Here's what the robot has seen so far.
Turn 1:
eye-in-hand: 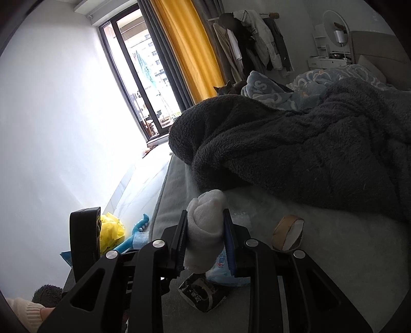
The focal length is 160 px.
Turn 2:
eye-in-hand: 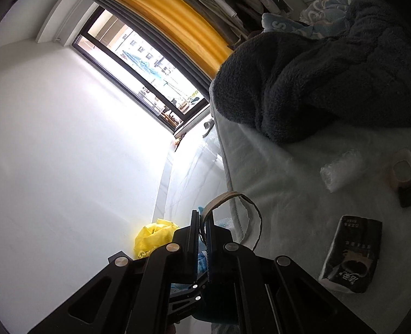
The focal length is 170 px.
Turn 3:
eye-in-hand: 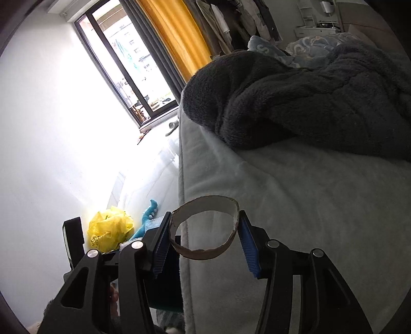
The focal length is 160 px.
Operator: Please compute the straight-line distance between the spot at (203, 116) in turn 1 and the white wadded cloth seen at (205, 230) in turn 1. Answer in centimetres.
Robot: Approx. 28.5cm.
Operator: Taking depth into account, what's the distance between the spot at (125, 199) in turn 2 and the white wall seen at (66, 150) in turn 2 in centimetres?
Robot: Approx. 59.7cm.
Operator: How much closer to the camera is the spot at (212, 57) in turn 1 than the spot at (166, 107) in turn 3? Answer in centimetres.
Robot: 63.4cm.
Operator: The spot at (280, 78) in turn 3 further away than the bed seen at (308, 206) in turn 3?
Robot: Yes.
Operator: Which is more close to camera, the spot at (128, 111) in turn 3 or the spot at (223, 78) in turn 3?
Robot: The spot at (223, 78) in turn 3.
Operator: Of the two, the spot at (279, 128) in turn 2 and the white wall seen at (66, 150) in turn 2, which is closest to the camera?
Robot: The spot at (279, 128) in turn 2.
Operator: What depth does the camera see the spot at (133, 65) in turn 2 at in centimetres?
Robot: Approx. 178.4cm.
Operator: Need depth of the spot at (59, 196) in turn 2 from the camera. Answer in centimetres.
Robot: Approx. 70.5cm.
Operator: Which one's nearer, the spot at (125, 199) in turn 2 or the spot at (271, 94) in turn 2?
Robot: The spot at (271, 94) in turn 2.
